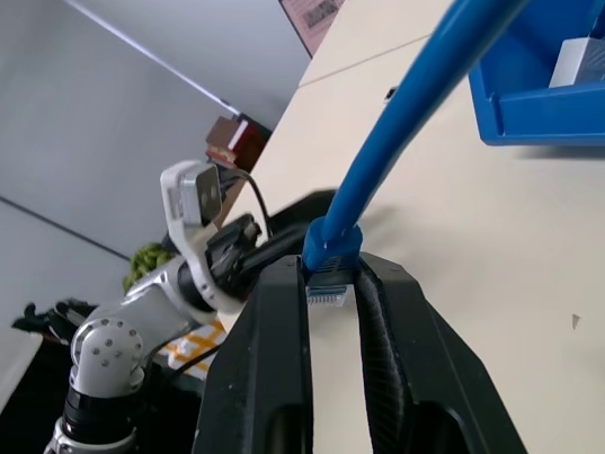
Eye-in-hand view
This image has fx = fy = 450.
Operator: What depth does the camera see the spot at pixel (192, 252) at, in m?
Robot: Approximately 0.315 m
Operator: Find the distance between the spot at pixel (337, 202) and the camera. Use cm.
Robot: Approximately 7.7 cm
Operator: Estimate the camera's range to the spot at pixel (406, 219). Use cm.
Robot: Approximately 33.9 cm
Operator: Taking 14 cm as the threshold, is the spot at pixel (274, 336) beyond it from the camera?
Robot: No
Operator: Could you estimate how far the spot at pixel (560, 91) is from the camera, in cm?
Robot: Approximately 20.2 cm
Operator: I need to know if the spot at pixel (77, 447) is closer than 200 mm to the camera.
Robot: No
